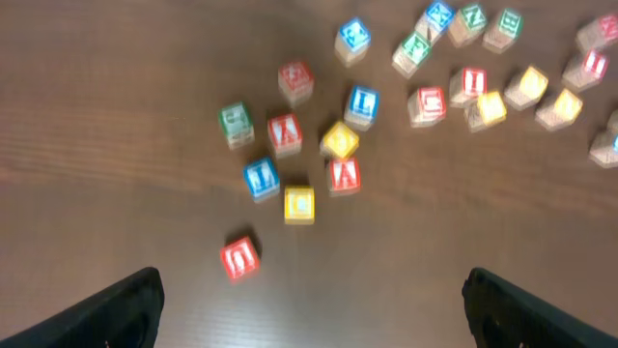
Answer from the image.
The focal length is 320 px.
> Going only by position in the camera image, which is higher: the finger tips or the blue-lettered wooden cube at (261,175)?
The blue-lettered wooden cube at (261,175) is higher in the camera image.
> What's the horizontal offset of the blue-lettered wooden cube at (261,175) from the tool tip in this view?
About 51mm left.
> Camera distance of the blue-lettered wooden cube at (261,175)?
Its depth is about 321mm.
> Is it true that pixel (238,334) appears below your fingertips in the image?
Yes.
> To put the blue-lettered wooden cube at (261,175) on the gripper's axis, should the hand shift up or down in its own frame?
Shift down.
